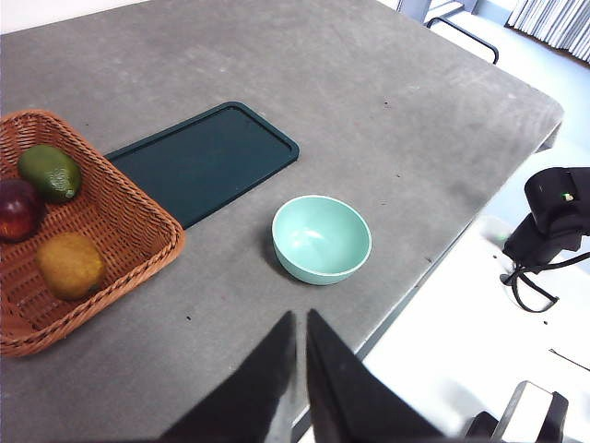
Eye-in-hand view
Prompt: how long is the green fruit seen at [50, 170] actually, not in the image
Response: Maybe 73 mm.

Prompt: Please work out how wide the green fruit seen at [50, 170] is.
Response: 50 mm

